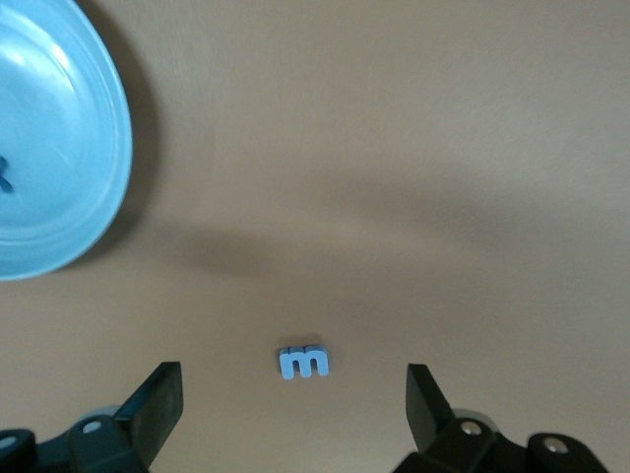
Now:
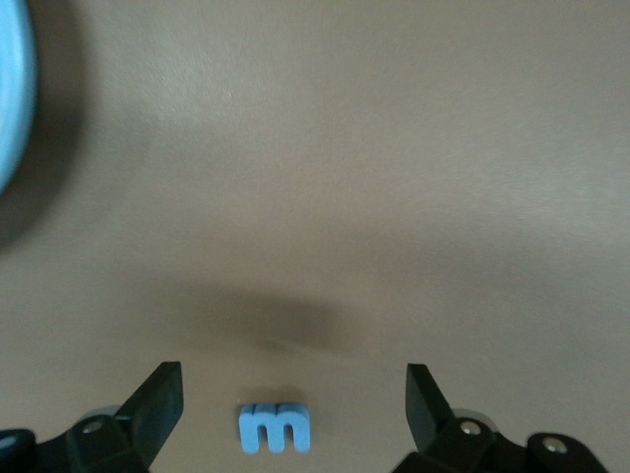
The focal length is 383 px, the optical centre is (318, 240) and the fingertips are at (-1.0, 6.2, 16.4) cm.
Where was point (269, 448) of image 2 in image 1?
[301, 375]
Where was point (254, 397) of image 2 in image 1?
[288, 343]
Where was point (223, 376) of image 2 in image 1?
[266, 330]
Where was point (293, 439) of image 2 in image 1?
[317, 367]
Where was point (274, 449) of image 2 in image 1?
[304, 375]
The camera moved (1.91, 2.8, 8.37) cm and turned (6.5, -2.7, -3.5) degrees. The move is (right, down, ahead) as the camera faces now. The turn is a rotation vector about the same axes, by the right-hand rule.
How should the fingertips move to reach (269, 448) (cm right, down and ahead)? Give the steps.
In image 1: (301, 375)
Lens distortion: small
Without the rotation = (301, 375) rotated by (-6.5, 2.7, 3.5) degrees = (309, 425)
Shift in x = 309 - 269 = 40 px
Pixels from centre = 309 - 318 = -9 px
Depth = (focal length · move right - pixels from centre · move ahead) / shift = (383 · 1.91 - (-9) · 8.37) / 40 = (731.53 - (-75.33)) / 40 = 806.86 / 40 = 20.2 cm
Right of the camera = (x - centre x) · depth / focal length = (269 - 318) · 20.2 / 383 = -2.6 cm
Down from the camera = (y - centre y) · depth / focal length = (448 - 240) · 20.2 / 383 = 11.0 cm
From the fingertips = (right, down, depth) - fingertips = (-2.6, 11.0, 20.2) - (-1.0, 6.2, 16.4) = (-1.6, 4.8, 3.8) cm
Would the fingertips close on that exact spot? no
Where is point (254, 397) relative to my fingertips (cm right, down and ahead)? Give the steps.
In image 1: (288, 343)
Lens distortion: small
Without the rotation = (288, 343) rotated by (-6.5, 2.7, 3.5) degrees = (298, 389)
Shift in x = 298 - 254 = 44 px
Pixels from centre = 298 - 318 = -20 px
Depth = (focal length · move right - pixels from centre · move ahead) / shift = (383 · 1.91 - (-20) · 8.37) / 44 = (731.53 - (-167.4)) / 44 = 898.93 / 44 = 20.4 cm
Right of the camera = (x - centre x) · depth / focal length = (254 - 318) · 20.4 / 383 = -3.4 cm
Down from the camera = (y - centre y) · depth / focal length = (397 - 240) · 20.4 / 383 = 8.4 cm
From the fingertips = (right, down, depth) - fingertips = (-3.4, 8.4, 20.4) - (-1.0, 6.2, 16.4) = (-2.4, 2.2, 4.0) cm
Would the fingertips close on that exact spot? no
